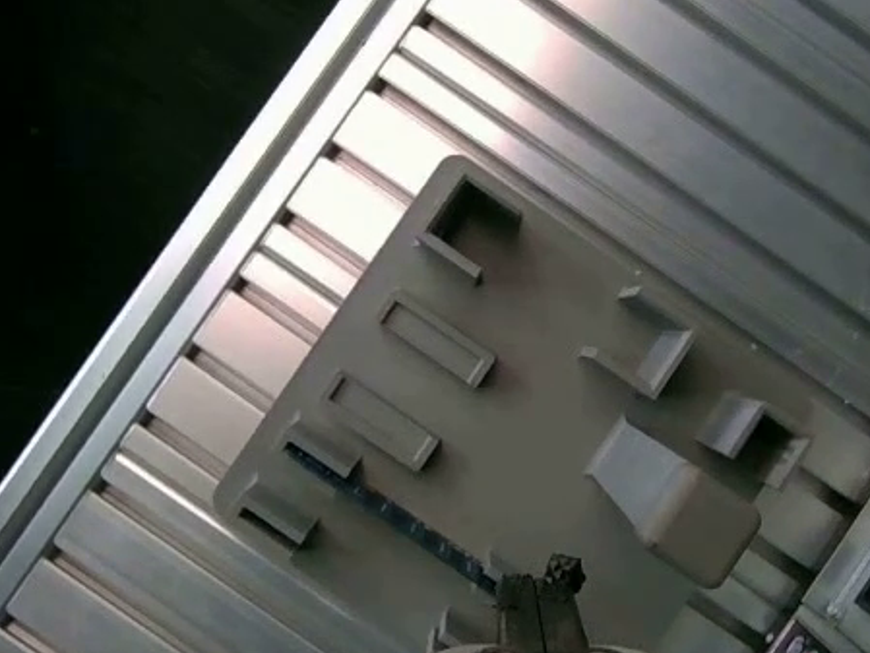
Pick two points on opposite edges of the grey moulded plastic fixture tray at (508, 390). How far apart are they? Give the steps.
Physical size ≈ 21.2 cm
Edges: (401, 632), (651, 272)
Size in the image = sqrt((651 - 401)^2 + (632 - 272)^2) = 438 px
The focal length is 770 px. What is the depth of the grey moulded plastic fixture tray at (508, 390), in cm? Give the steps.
Distance from the camera = focal length * physical size / size in the image = 770 * 21.2 / 438 = 37.3 cm
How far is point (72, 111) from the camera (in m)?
1.227
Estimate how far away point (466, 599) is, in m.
0.366
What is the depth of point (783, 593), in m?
0.377
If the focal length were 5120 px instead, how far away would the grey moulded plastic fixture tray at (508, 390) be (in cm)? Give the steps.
Distance from the camera = focal length * physical size / size in the image = 5120 * 21.2 / 438 = 247.8 cm
